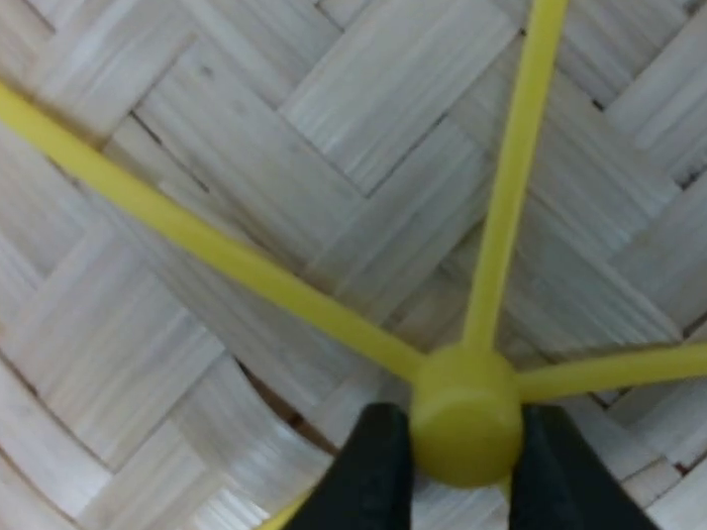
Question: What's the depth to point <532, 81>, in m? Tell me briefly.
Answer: The estimated depth of point <532, 81> from the camera is 0.112 m.

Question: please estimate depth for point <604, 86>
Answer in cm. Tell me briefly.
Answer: Point <604, 86> appears at a camera distance of 11.2 cm.

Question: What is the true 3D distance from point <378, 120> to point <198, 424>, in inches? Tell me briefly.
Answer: The real-world distance between point <378, 120> and point <198, 424> is approximately 1.9 in.

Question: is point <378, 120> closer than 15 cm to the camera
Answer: Yes

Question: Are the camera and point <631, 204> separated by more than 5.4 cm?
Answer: Yes

